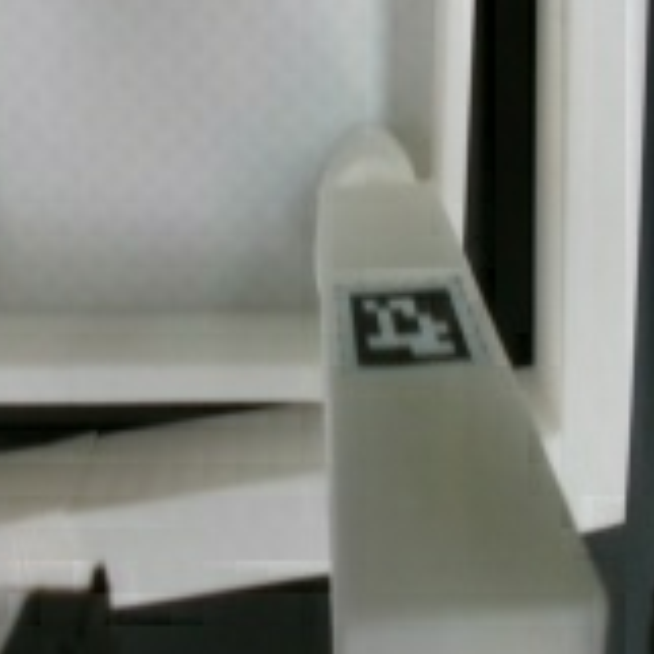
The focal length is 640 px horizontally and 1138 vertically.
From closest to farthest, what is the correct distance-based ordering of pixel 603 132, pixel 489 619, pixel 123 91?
1. pixel 489 619
2. pixel 603 132
3. pixel 123 91

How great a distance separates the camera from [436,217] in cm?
15.3

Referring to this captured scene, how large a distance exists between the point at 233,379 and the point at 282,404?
0.102 ft

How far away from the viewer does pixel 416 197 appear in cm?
16.3

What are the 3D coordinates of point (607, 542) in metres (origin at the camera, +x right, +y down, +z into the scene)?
(0.103, 0.044, 0.236)

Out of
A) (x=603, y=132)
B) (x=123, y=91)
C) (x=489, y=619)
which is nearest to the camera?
(x=489, y=619)

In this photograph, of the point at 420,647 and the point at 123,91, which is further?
the point at 123,91

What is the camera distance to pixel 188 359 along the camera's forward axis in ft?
0.63

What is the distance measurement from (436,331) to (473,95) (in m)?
0.10

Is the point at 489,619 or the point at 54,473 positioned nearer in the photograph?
the point at 489,619

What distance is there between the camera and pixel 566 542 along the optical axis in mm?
78

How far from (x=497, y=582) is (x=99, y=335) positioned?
6.22 inches

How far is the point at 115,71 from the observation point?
199 millimetres

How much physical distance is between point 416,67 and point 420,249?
0.07 metres

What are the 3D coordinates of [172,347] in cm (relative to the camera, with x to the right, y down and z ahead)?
(-4.7, 0.3, 19.8)

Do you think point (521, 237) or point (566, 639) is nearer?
point (566, 639)

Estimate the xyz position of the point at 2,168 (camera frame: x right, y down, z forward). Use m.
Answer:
(-0.103, -0.028, 0.206)

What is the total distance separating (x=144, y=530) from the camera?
200mm

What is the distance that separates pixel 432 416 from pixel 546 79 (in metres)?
0.11

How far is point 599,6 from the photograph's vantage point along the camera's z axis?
0.17 metres

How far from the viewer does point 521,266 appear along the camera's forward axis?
0.699 feet

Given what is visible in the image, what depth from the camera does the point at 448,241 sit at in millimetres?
142

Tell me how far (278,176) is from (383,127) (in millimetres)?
35
